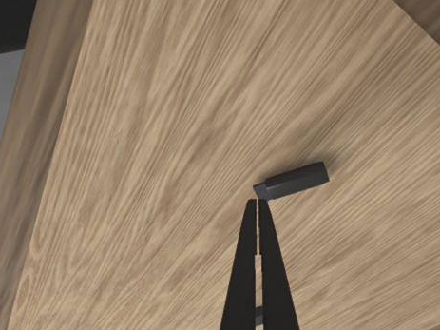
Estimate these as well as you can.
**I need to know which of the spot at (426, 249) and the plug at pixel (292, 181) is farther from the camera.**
The more distant is the spot at (426, 249).

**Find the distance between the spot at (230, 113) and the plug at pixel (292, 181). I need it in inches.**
It comes to 2.2 inches.

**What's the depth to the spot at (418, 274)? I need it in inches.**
7.9 inches, roughly.

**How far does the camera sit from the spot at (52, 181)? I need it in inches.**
The camera is 7.5 inches from the spot at (52, 181).

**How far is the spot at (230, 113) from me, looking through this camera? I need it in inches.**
5.7 inches from the camera.

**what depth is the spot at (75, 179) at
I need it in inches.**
7.3 inches.

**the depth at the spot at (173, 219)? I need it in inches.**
Roughly 7.8 inches.

